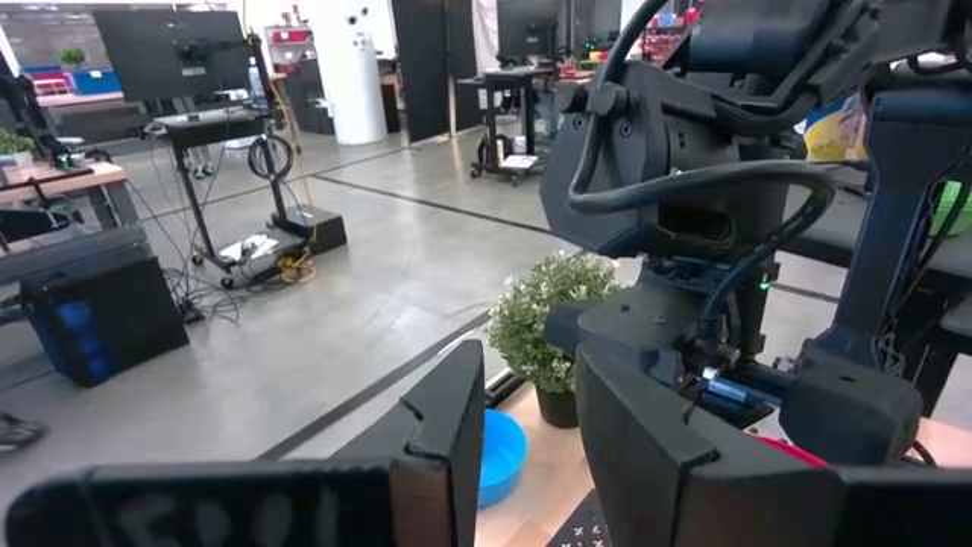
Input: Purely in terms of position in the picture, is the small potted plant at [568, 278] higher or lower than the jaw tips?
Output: Higher.
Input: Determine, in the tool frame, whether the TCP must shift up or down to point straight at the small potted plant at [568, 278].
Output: Down.
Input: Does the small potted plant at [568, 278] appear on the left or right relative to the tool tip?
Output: Right.
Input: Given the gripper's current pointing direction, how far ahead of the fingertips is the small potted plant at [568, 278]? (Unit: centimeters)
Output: 41.7 cm.
